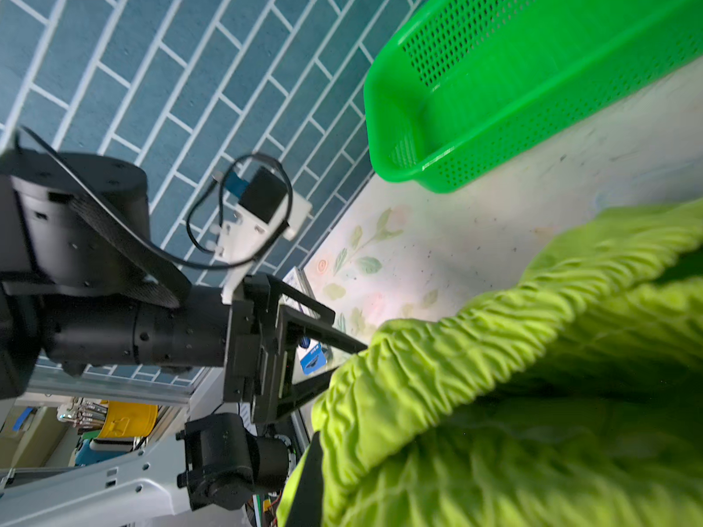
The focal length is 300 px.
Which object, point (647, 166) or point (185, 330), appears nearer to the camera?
point (185, 330)

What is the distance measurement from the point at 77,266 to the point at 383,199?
41.0cm

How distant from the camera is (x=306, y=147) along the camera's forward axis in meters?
0.508

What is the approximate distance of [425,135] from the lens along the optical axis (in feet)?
1.584

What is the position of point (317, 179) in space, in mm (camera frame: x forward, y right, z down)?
(545, -64, -142)

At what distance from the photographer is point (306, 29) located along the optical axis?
42.1cm

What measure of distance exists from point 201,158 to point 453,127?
0.379 metres

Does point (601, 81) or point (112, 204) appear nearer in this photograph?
point (112, 204)

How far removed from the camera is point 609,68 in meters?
0.262

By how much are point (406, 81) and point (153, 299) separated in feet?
1.566

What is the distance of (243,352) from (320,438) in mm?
110

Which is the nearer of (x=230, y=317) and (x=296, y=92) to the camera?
(x=230, y=317)

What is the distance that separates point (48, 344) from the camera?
0.515ft

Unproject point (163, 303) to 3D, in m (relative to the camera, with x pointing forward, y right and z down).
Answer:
(0.170, -0.112, 0.023)

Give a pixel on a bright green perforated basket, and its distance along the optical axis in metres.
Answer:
(546, 91), 0.267 metres

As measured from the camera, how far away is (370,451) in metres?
0.080

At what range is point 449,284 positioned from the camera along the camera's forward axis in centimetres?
35.9

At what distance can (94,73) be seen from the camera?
1.119ft
